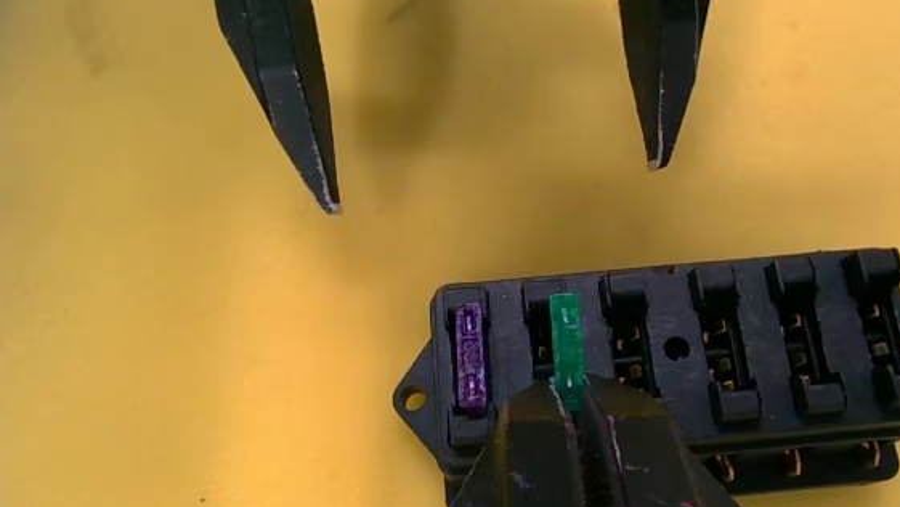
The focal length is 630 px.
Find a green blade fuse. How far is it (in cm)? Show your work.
Pixel: (565, 339)
Edges: (564, 293), (572, 412)
Size in the image = √((572 - 564)² + (412 - 293)²) = 119 px
Actual size ≈ 2.1 cm
Depth = focal length · actual size / size in the image = 630 · 2.1 / 119 = 11.1 cm
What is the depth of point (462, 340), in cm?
11.6
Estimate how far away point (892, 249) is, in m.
0.115
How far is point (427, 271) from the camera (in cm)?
15.1
